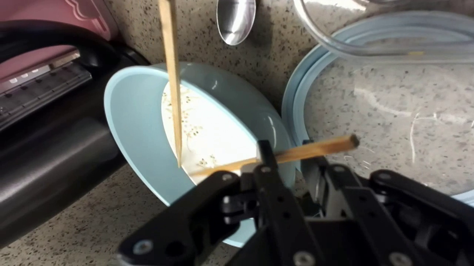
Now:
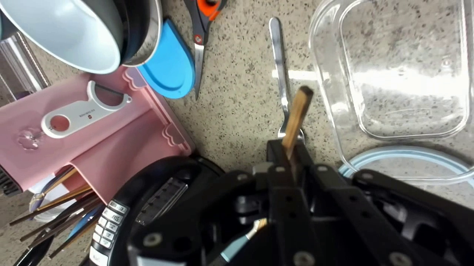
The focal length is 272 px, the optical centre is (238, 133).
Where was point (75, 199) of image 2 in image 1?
out of view
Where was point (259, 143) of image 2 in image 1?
[194, 20]
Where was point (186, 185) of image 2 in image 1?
[89, 74]
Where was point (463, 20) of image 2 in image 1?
out of view
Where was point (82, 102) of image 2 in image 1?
out of view
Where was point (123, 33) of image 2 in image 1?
out of view
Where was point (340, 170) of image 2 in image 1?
[304, 62]
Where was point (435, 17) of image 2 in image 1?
out of view
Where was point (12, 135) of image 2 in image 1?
out of view
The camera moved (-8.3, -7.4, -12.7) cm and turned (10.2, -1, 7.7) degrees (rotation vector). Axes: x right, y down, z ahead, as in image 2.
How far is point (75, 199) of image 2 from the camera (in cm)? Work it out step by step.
Same point in image 1: out of view, so can't triangulate
Depth ≈ 40.7 cm
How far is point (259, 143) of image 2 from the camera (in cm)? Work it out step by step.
Same point in image 1: (194, 20)
Lens distortion: small
Without the rotation = (194, 20) rotated by (-10.2, 1, -7.7) degrees = (190, 80)
Disparity in x = 190 − 259 = -69 px
Pixels from centre = 190 − 238 = -48 px
Depth = (focal length × move right − pixels from centre × move ahead) ÷ disparity = (272 × (-8.3) − (-48) × (-12.7)) ÷ (-69) = (-2257.6 − 609.6) ÷ (-69) = -2867.2 ÷ (-69) = 41.6 cm
